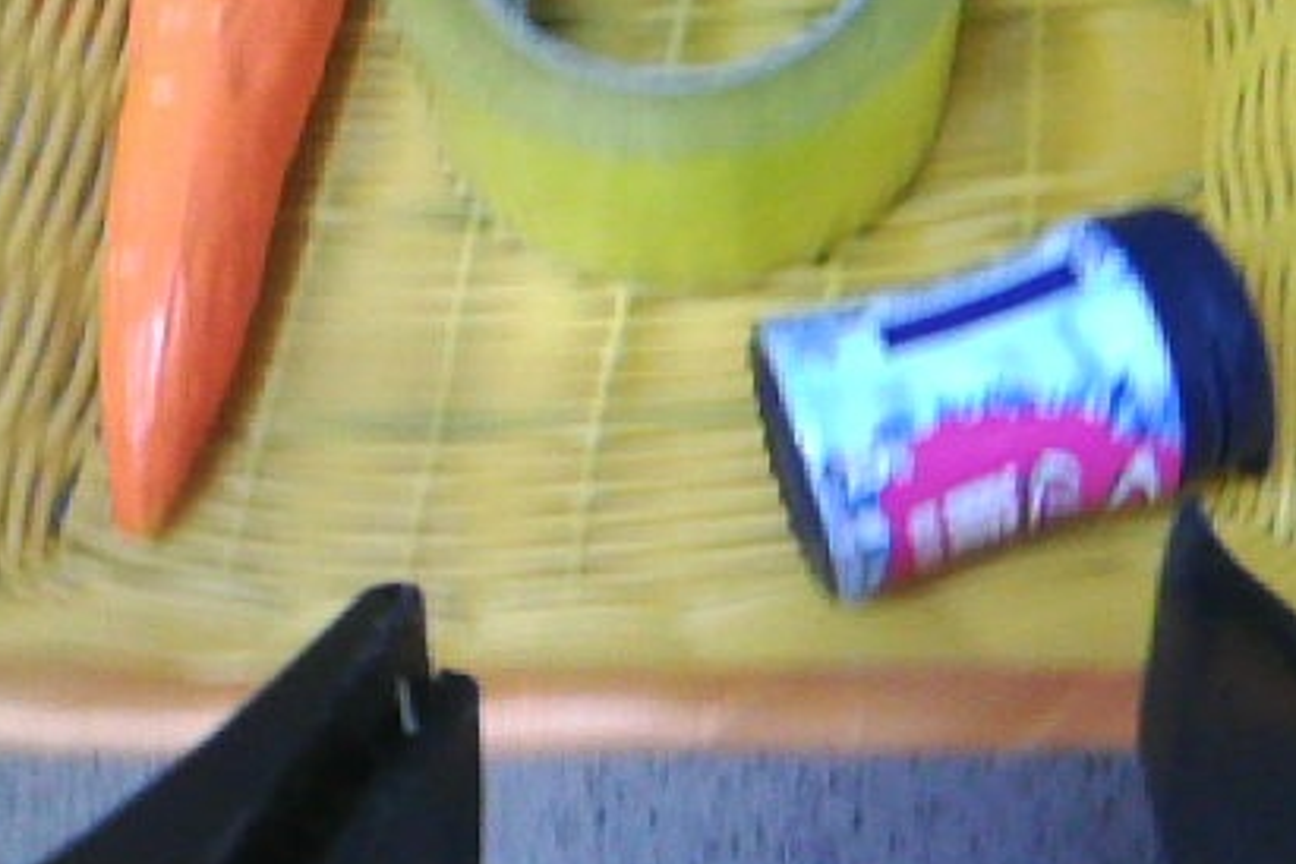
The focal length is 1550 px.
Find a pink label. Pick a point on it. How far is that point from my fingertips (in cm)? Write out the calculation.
Where the fingertips would meet: pixel (809, 685), depth ≈ 11.7 cm
Pink label: pixel (991, 477), depth ≈ 24.1 cm
Forward = object depth − fingertip depth = 24.1 − 11.7 = 12.4 cm
Right of the fingertips ≈ 3.2 cm
Down from the fingertips ≈ 0.2 cm
Total distance = √(forward² + right² + down²) = √(12.4² + 3.2² + 0.2²) = 12.8 cm
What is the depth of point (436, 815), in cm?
10.8
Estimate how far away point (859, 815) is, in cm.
26.6
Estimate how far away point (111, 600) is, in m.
0.266
